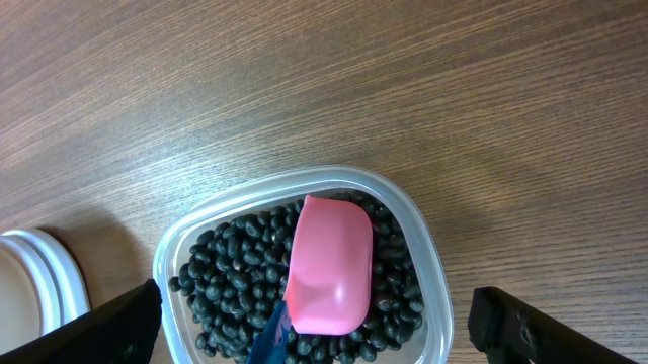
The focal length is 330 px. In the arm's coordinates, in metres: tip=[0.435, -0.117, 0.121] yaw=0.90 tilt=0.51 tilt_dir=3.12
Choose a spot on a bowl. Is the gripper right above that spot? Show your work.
Bowl: pixel (322, 181)
Going straight down, the gripper lands at: (369, 244)
Error right in the image ≈ -0.020 m
Error up in the image ≈ 0.032 m
Image right, in the arm's axes = (cos(yaw), sin(yaw)) = (cos(0.90), sin(0.90)) = (0.622, 0.783)
Image up, in the arm's axes = (-sin(yaw), cos(yaw)) = (-0.783, 0.622)
Move = error right · image right + error up · image up = -0.020 · (0.622, 0.783) + 0.032 · (-0.783, 0.622) = (-0.037, 0.004) m
New position = tip + move = (0.435, -0.117) + (-0.037, 0.004) = (0.398, -0.113) m
Length of the move = √((-0.037)² + 0.004²) = 0.037 m
Lined up (within 0.02 m)? 0.037 ≥ 0.02, so no
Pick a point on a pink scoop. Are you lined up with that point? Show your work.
Pink scoop: pixel (327, 294)
Going straight down, the gripper lands at: (369, 244)
Error right in the image ≈ -0.016 m
Error up in the image ≈ -0.022 m
Image right, in the arm's axes = (cos(yaw), sin(yaw)) = (cos(0.90), sin(0.90)) = (0.622, 0.783)
Image up, in the arm's axes = (-sin(yaw), cos(yaw)) = (-0.783, 0.622)
Move = error right · image right + error up · image up = -0.016 · (0.622, 0.783) + (-0.022) · (-0.783, 0.622) = (0.007, -0.026) m
New position = tip + move = (0.435, -0.117) + (0.007, -0.026) = (0.442, -0.143) m
Length of the move = √(0.007² + (-0.026)²) = 0.027 m
Lined up (within 0.02 m)? 0.027 ≥ 0.02, so no
